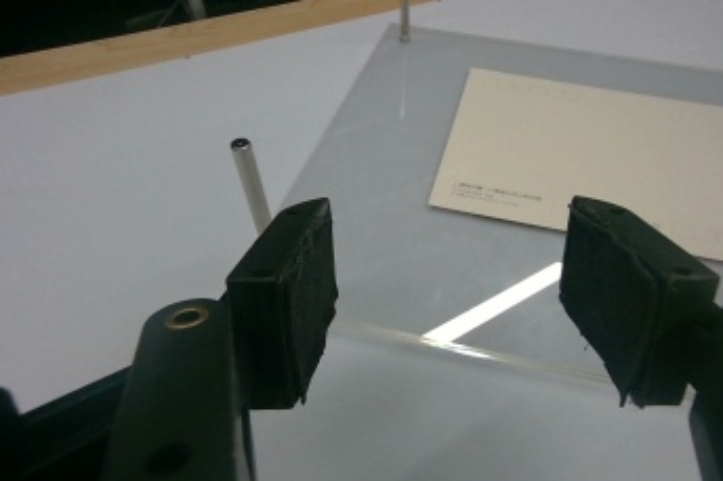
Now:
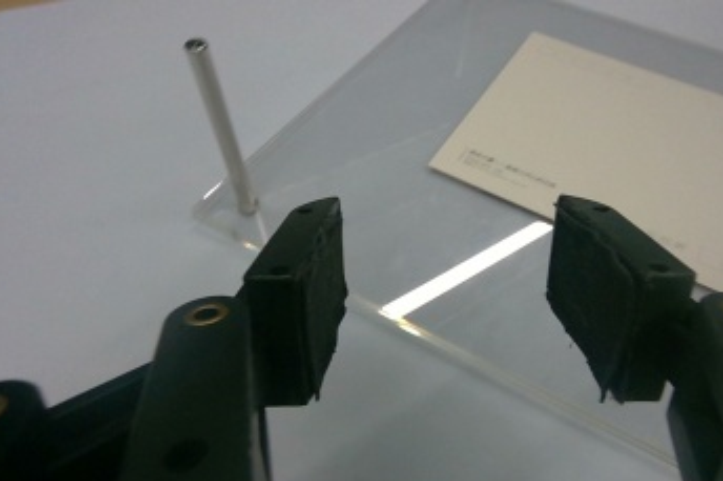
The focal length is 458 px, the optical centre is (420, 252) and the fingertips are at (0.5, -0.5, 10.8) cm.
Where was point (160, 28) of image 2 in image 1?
[171, 108]
